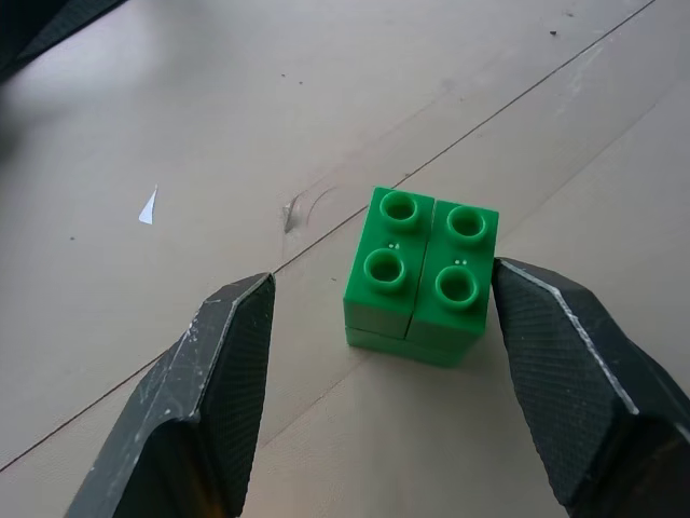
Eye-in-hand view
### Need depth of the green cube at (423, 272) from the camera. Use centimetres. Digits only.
10.0

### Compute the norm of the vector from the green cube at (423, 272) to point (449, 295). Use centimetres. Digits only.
0.8

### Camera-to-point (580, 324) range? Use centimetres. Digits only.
6.8

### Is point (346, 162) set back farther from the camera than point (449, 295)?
yes

